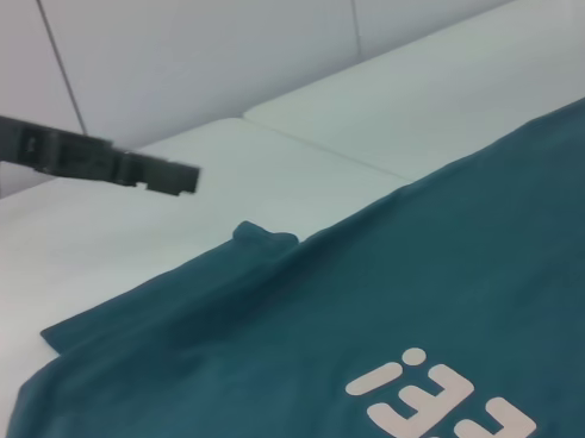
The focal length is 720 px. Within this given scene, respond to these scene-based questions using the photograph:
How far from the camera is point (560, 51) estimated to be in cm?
88.9

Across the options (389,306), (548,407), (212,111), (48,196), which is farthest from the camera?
(212,111)

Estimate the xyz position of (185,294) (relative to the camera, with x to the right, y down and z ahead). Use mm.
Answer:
(-80, 56, 539)

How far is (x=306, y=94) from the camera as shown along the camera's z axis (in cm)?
94.4

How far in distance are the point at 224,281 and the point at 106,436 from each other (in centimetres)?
16.0

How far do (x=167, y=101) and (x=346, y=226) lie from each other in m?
0.408

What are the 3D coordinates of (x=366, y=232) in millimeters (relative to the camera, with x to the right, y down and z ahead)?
(58, 11, 568)

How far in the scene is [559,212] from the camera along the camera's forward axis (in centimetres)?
54.0

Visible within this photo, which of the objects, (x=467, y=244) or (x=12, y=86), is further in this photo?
(x=12, y=86)

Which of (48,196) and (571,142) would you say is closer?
(571,142)

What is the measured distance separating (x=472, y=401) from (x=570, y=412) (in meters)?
0.049

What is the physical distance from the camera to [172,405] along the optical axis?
0.428m

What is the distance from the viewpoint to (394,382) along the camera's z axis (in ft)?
1.332

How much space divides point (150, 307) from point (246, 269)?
0.075 m

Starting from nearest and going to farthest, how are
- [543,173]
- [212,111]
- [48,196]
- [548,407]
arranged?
[548,407], [543,173], [48,196], [212,111]

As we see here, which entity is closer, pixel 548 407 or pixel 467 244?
pixel 548 407

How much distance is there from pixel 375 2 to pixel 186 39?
11.44 inches

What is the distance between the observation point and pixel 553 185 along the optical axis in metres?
0.580

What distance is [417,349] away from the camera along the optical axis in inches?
16.83

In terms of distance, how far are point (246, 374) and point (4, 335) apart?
21.8 cm

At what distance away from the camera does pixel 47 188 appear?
821mm

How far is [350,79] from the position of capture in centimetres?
96.5

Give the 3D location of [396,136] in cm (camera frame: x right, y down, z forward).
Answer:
(10.8, -8.6, 75.1)
